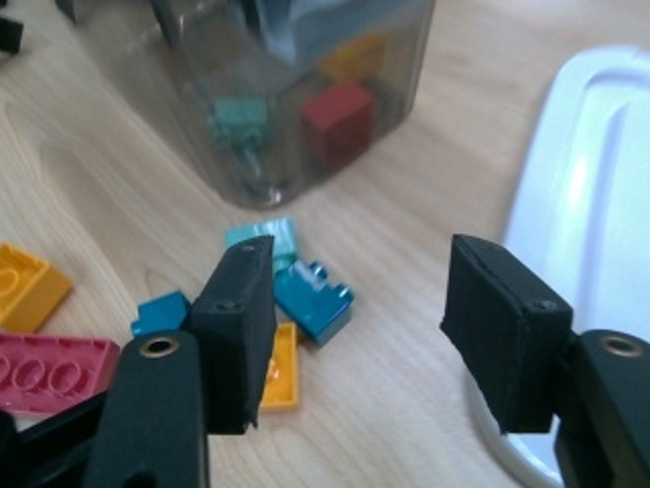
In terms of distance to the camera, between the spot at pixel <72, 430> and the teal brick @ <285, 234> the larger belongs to the teal brick @ <285, 234>.
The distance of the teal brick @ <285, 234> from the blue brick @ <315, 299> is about four centimetres.
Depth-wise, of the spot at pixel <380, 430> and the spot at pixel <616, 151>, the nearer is the spot at pixel <380, 430>.
